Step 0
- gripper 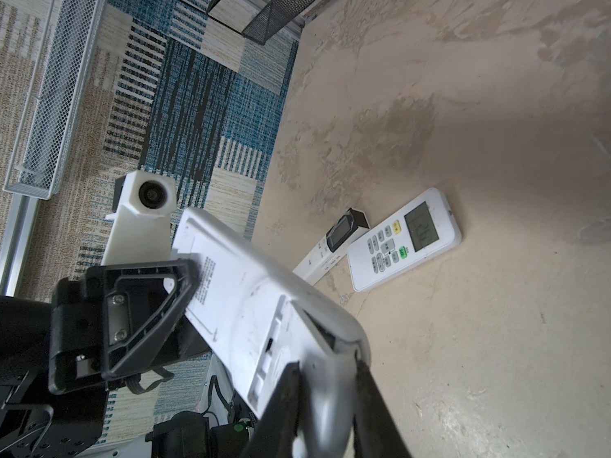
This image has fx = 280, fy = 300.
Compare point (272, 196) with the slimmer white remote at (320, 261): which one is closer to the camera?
The slimmer white remote at (320, 261)

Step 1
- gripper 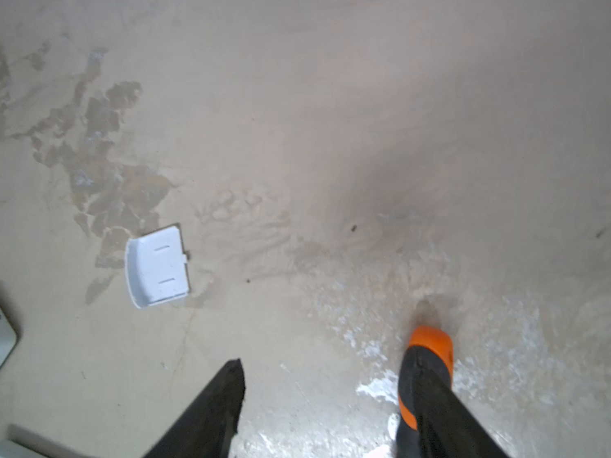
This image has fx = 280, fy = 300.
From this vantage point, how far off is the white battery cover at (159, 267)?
214 mm

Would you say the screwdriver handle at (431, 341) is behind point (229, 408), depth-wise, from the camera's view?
Yes

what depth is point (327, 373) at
171 mm

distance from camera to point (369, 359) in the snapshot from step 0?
101 mm

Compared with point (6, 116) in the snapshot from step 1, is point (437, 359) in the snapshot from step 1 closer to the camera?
Yes

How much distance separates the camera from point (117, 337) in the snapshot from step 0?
180 mm

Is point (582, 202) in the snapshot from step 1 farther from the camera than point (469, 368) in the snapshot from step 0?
No

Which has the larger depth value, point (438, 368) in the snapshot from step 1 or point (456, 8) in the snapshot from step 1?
Point (456, 8) in the snapshot from step 1

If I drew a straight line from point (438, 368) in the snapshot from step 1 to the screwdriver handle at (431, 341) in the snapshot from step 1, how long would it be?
12 mm

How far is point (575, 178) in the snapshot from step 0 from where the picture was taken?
171 mm

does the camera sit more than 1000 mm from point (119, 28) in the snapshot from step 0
No

